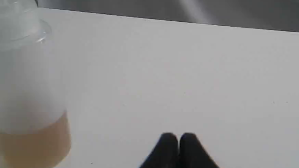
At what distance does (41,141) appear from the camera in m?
0.320

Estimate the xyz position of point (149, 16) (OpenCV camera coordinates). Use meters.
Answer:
(0.003, -0.291, 1.346)

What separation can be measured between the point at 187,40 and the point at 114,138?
0.291 m

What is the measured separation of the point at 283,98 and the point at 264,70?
0.254 feet

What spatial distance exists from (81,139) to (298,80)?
1.127ft

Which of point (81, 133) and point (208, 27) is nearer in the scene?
point (81, 133)

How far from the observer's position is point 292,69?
511 mm

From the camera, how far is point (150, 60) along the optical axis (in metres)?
0.534

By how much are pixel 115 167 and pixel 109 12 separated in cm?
112.5

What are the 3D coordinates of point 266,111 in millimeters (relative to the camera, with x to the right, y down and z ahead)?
(162, 38, 421)

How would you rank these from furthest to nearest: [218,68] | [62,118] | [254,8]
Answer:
[254,8] > [218,68] > [62,118]

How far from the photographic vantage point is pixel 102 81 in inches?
18.98

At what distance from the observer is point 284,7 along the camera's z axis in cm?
122.1

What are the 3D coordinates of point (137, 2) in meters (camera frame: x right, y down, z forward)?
(-0.051, -0.345, 1.330)

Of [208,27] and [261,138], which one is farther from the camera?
[208,27]

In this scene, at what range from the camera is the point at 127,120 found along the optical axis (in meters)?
0.408

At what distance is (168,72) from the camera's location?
503 mm

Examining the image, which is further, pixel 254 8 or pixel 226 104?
pixel 254 8

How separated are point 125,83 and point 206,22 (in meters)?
0.912

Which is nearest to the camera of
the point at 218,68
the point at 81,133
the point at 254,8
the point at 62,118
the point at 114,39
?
the point at 62,118

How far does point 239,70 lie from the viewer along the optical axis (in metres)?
0.510

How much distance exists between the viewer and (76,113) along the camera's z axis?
41.9 cm

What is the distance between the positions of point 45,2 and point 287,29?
1.050m
